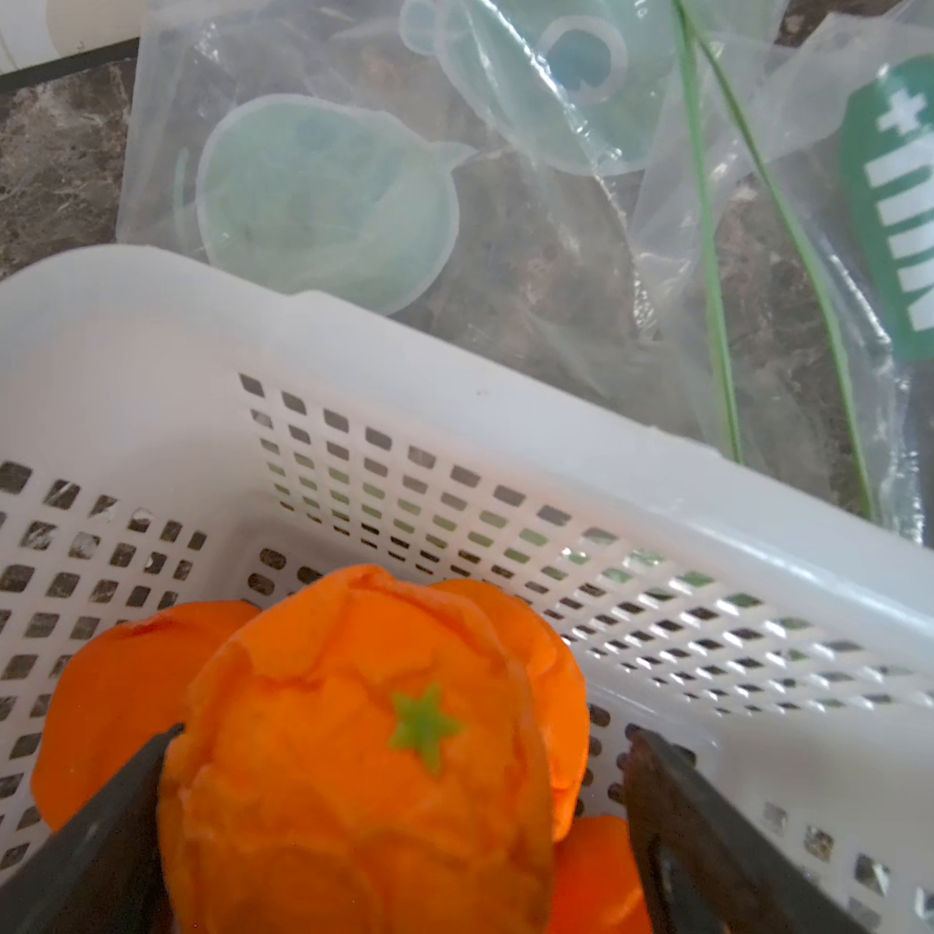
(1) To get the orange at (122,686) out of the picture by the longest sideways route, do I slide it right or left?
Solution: Right.
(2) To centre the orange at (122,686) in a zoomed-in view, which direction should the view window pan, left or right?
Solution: Left.
